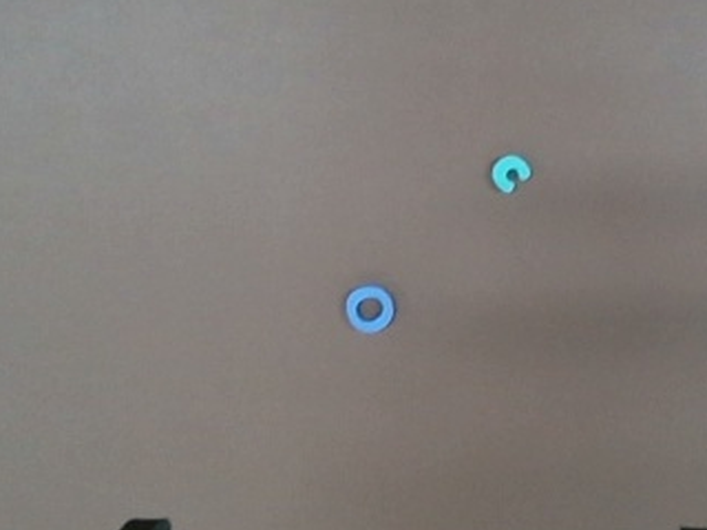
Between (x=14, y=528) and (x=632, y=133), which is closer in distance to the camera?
(x=632, y=133)

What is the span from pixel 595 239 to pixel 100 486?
0.387m

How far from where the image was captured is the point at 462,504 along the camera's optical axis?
626 millimetres

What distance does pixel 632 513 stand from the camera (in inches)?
24.63

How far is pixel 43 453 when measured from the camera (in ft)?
2.049

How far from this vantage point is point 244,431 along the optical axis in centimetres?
61.9

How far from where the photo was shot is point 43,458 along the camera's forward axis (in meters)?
0.625

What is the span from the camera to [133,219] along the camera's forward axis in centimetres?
59.5

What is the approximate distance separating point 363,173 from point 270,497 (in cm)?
24.1

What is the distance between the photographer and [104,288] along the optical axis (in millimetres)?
603

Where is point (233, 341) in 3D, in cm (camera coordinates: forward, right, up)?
(60.8, -8.0, -5.2)

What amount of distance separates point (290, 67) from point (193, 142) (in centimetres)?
8.1

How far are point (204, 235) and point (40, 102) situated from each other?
0.435 ft

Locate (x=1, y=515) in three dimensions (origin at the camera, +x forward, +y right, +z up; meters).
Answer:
(0.633, -0.239, -0.173)

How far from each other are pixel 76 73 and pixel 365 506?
35.5 centimetres

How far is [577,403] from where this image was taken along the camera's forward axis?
0.612 metres

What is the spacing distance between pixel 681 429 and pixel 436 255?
0.747 feet

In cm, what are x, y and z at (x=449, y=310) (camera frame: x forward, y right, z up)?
(60.2, 6.9, -3.2)

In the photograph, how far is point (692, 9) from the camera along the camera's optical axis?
561 millimetres

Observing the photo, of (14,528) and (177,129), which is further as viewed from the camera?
(14,528)
